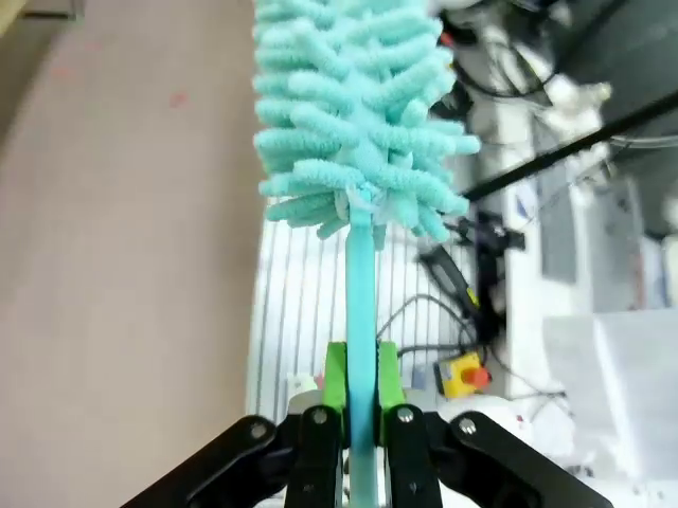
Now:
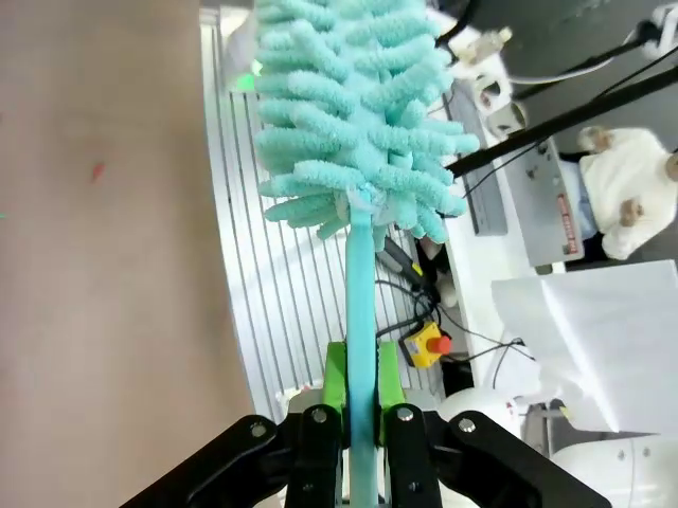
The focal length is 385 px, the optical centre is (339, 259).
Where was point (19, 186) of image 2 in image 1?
[106, 93]
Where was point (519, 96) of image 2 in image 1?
[616, 159]
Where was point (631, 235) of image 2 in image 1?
out of view
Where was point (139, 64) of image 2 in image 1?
[242, 26]
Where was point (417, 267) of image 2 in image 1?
[474, 295]
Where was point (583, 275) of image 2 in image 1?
[639, 317]
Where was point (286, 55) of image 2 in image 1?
moved
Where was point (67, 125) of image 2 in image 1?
[164, 57]
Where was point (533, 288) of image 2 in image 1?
[585, 327]
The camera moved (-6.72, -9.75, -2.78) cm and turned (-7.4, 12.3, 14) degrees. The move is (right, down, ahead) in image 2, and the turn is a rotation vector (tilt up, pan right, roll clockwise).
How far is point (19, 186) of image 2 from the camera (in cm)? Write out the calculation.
Match in image 1: (106, 93)
Lens distortion: too large to triangulate
Depth ≈ 35.4 cm
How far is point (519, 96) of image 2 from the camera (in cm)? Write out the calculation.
Match in image 1: (616, 159)
Lens distortion: too large to triangulate
Depth ≈ 115.2 cm
